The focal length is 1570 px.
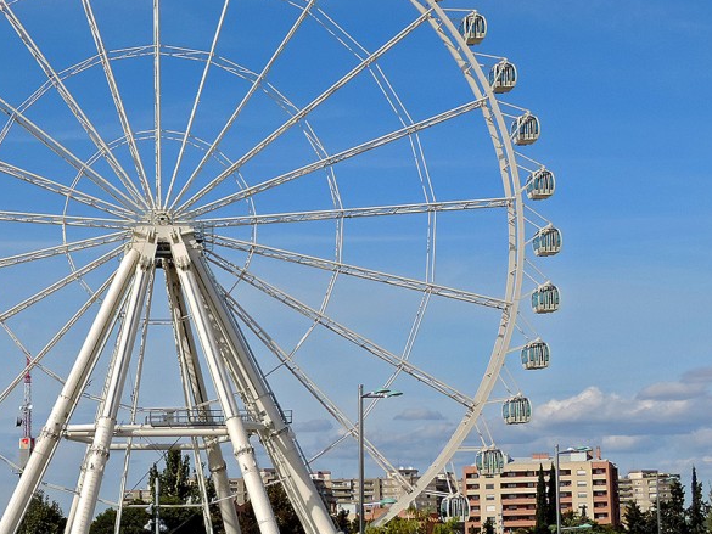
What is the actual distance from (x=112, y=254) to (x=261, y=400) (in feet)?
22.2

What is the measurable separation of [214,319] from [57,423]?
598cm

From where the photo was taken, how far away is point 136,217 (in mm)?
48684

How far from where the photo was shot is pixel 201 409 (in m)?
51.4

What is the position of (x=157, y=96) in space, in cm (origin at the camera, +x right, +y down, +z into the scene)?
(-612, -526, 4835)

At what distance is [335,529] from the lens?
54843 mm

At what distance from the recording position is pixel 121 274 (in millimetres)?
48641

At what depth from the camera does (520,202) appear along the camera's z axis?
51.4 meters

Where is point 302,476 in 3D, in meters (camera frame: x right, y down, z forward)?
(-1.80, 7.02, 52.69)

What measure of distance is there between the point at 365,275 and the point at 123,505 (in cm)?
1145

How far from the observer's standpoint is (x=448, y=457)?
52898 mm

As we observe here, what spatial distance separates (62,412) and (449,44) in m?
17.3

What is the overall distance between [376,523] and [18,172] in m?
19.2

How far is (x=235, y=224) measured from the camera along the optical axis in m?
49.1

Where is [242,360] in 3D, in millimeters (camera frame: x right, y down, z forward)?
(-3588, 2971, 49731)

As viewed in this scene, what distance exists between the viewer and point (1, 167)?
47165mm

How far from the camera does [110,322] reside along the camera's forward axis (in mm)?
48764

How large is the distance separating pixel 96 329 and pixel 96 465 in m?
4.33
